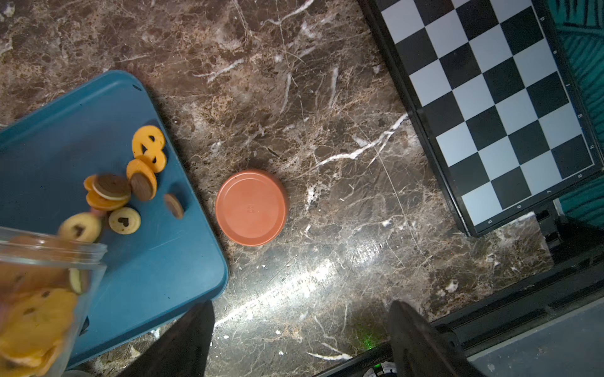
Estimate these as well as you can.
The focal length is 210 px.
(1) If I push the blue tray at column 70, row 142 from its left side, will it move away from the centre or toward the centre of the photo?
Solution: toward the centre
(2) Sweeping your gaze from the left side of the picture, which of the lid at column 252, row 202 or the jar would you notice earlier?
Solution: the jar
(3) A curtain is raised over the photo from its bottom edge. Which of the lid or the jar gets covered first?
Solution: the jar
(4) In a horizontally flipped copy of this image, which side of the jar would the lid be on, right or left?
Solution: left
